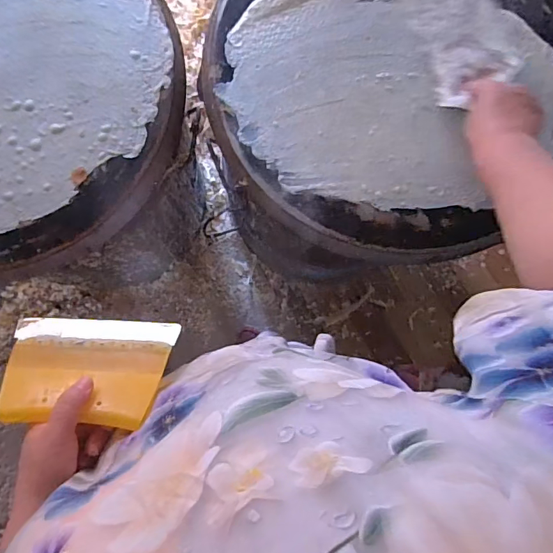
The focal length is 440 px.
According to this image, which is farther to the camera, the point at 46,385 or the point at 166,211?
the point at 166,211

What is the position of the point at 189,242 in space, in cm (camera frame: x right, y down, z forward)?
(-26.5, -10.1, 129.0)

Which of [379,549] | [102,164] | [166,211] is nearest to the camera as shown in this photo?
[379,549]

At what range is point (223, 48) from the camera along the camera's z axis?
64.6cm

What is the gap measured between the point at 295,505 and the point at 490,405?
0.116 metres

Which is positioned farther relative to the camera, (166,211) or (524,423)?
(166,211)

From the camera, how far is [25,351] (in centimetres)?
40.8

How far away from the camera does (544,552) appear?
0.160m

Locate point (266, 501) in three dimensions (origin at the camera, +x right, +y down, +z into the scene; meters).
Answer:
(-0.006, 0.107, 0.214)

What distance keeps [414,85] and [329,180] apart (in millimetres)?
182

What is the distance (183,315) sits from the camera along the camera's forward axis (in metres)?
1.331

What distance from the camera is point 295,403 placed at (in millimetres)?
274

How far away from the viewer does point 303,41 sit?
651 millimetres

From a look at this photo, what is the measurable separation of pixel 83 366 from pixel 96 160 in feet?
1.099

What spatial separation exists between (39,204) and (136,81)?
23.1 centimetres

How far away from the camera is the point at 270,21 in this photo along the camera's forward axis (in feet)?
2.134

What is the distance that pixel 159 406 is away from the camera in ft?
1.257

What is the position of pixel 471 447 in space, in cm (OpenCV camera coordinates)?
(8.5, 7.6, 21.0)

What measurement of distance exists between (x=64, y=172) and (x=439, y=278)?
1.086 metres

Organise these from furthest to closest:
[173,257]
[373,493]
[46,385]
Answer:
[173,257]
[46,385]
[373,493]

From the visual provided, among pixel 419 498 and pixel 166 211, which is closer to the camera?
pixel 419 498

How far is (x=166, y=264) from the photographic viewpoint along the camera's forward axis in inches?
51.14

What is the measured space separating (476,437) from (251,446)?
0.365 feet
